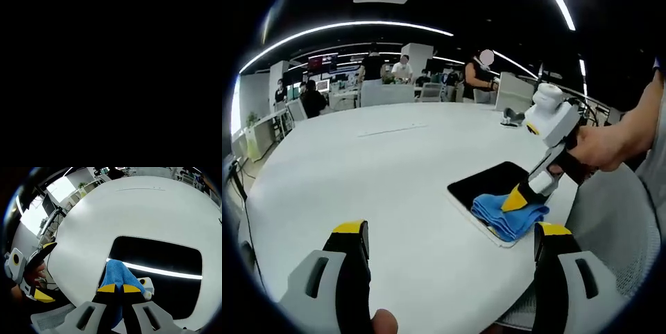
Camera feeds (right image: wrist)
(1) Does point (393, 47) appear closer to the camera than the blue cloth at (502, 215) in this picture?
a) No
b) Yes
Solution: a
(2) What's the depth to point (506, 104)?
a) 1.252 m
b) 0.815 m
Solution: a
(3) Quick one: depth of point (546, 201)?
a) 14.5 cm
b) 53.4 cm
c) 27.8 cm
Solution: c
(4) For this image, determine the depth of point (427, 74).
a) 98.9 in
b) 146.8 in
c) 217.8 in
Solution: b
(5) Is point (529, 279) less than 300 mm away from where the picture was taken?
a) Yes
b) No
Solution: a
